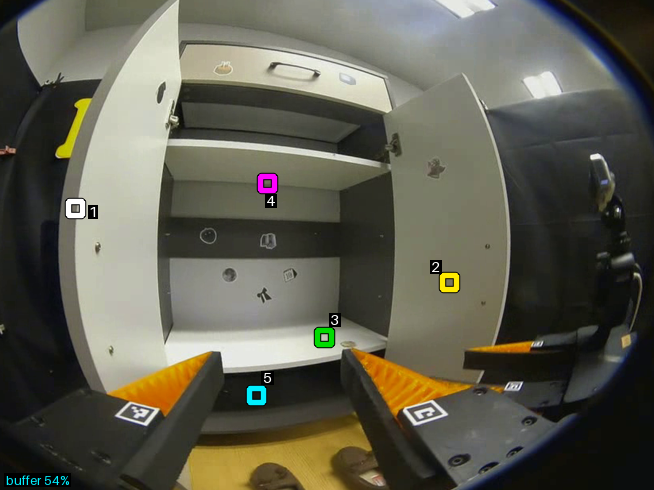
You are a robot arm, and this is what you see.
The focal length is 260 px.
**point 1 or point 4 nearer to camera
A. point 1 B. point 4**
A. point 1

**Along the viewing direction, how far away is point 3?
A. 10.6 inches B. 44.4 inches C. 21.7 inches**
C. 21.7 inches

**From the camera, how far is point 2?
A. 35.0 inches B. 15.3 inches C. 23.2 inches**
B. 15.3 inches

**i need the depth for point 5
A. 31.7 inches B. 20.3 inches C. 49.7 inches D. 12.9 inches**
B. 20.3 inches

